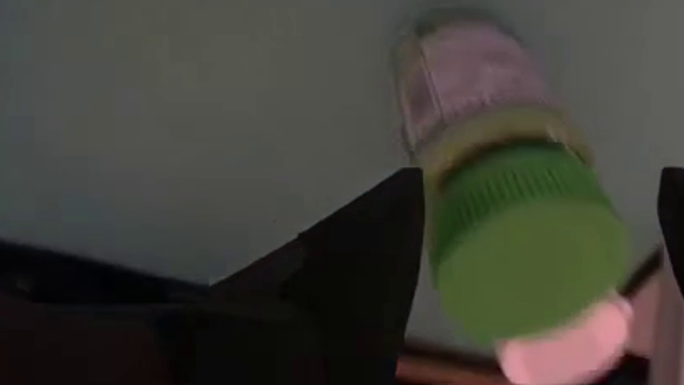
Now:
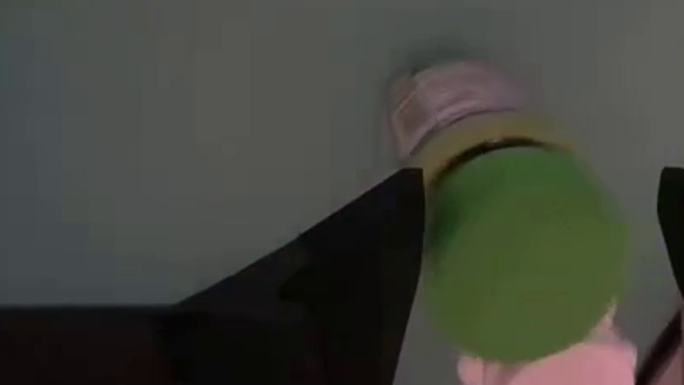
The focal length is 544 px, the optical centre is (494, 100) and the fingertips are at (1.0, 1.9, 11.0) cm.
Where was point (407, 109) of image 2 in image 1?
[413, 84]
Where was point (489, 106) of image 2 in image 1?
[499, 99]
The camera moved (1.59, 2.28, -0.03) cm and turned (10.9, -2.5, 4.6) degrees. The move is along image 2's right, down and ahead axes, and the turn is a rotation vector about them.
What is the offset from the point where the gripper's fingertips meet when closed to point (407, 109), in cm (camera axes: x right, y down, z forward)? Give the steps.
Match in image 1: (413, 84)
Lens distortion: small
Without the rotation = (413, 84) rotated by (-10.9, 2.5, -4.6) degrees = (439, 194)
Disparity in y = 194 - 109 = 85 px
Pixels from centre = 194 - 100 = 94 px
Depth = (focal length × move down - pixels from centre × move ahead) / disparity = (544 × 2.28 - 94 × (-0.03)) / 85 = (1240.32 - (-2.82)) / 85 = 1243.14 / 85 = 14.6 cm
Right of the camera = (x - centre x) × depth / focal length = (407 - 494) × 14.6 / 544 = -2.3 cm
Down from the camera = (y - centre y) × depth / focal length = (109 - 100) × 14.6 / 544 = 0.2 cm
From the fingertips = (right, down, depth) - fingertips = (-2.3, 0.2, 14.6) - (1.0, 1.9, 11.0) = (-3.3, -1.7, 3.6) cm
Would the fingertips close on that exact spot? no
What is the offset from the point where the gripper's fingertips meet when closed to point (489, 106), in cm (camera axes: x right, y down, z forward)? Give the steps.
Match in image 1: (499, 99)
Lens distortion: small
Without the rotation = (499, 99) rotated by (-10.9, 2.5, -4.6) degrees = (527, 202)
Disparity in y = 202 - 106 = 96 px
Pixels from centre = 202 - 100 = 102 px
Depth = (focal length × move down - pixels from centre × move ahead) / disparity = (544 × 2.28 - 102 × (-0.03)) / 96 = (1240.32 - (-3.06)) / 96 = 1243.38 / 96 = 13.0 cm
Right of the camera = (x - centre x) × depth / focal length = (489 - 494) × 13.0 / 544 = -0.1 cm
Down from the camera = (y - centre y) × depth / focal length = (106 - 100) × 13.0 / 544 = 0.1 cm
From the fingertips = (right, down, depth) - fingertips = (-0.1, 0.1, 13.0) - (1.0, 1.9, 11.0) = (-1.1, -1.8, 2.0) cm
Would the fingertips close on that exact spot? no
